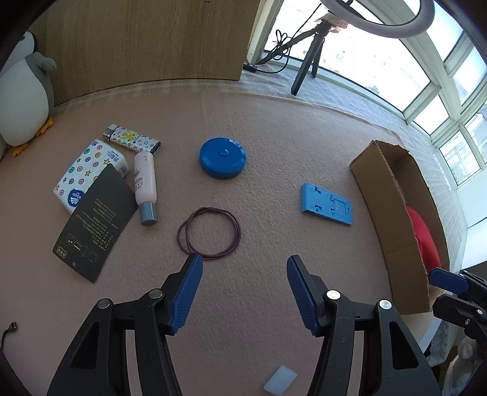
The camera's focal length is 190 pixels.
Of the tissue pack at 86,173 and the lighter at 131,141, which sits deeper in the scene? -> lighter
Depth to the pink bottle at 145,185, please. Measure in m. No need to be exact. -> 0.15
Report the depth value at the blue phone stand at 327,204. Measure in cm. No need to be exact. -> 20
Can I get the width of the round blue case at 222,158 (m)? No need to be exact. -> 0.05
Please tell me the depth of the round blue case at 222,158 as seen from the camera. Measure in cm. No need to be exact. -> 18
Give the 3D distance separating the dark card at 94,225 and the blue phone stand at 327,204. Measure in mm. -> 241
